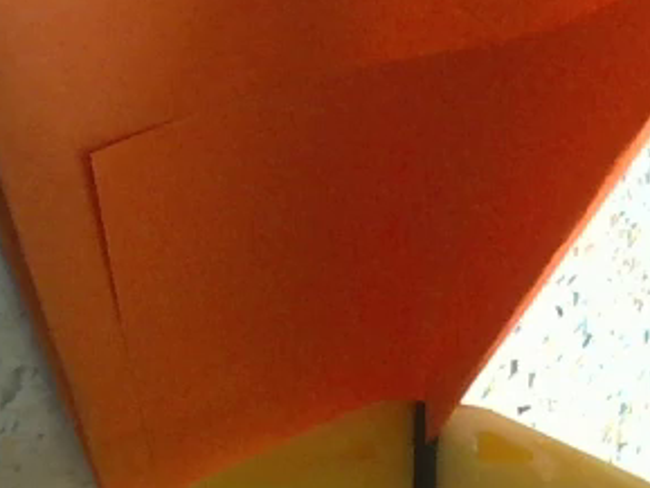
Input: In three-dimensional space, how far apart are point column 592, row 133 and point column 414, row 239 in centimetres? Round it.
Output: 2 cm
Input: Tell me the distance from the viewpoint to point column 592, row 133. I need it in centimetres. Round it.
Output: 9 cm
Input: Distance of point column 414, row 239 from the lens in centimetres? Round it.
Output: 10 cm
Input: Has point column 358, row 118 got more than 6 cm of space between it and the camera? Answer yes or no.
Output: Yes
